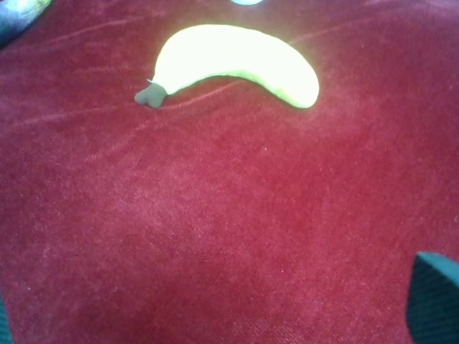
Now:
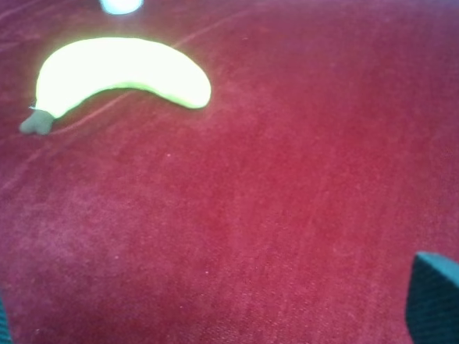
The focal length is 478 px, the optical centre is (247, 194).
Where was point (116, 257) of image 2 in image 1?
[199, 236]
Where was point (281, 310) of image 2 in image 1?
[350, 326]
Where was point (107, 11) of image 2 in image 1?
[231, 0]
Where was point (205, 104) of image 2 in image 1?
[310, 106]
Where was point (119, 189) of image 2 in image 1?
[213, 173]
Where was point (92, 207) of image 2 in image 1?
[185, 184]
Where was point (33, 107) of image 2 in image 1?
[150, 80]
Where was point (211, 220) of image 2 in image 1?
[295, 220]
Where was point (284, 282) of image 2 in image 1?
[358, 299]
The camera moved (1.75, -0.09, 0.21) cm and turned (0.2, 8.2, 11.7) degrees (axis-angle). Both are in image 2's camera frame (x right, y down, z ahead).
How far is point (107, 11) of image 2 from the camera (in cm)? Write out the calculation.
In image 1: (231, 0)
Lens distortion: small
With the camera's turn undone = (231, 0) rotated by (-0.2, -8.2, -11.7) degrees = (122, 12)
Parallax in x = 122 − 107 = 15 px
Pixels from centre = 122 − 247 = -125 px
Depth = (focal length × move right − pixels from centre × move ahead) ÷ parallax = (478 × 1.75 − (-125) × 0.21) ÷ 15 = (836.5 − (-26.25)) ÷ 15 = 862.75 ÷ 15 = 57.5 cm
